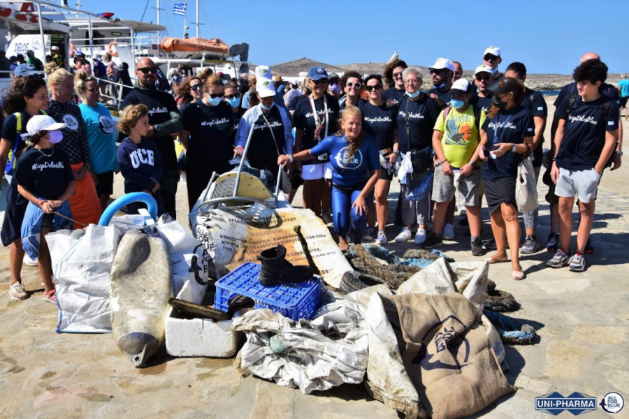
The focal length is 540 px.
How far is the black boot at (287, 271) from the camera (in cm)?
388.5
